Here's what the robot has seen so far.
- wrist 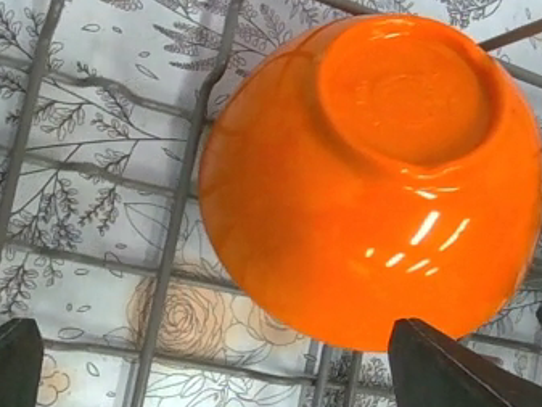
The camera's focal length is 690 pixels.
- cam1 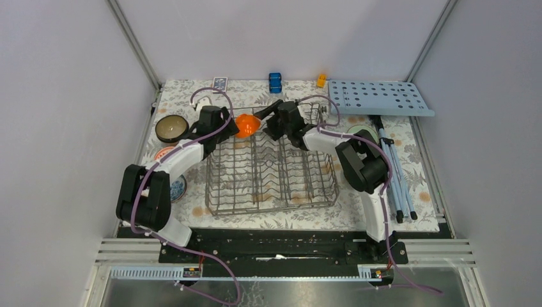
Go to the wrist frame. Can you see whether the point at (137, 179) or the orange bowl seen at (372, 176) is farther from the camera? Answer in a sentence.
The point at (137, 179) is farther.
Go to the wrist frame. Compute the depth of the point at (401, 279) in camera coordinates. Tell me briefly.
Somewhere near 19.1cm.
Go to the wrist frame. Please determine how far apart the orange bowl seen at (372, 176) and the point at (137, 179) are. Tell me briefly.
About 9.5cm.
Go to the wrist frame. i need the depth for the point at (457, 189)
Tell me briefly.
18.6cm or so.
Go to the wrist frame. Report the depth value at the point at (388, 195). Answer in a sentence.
I'd say 18.4cm.
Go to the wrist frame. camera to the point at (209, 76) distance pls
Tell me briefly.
25.5cm from the camera.
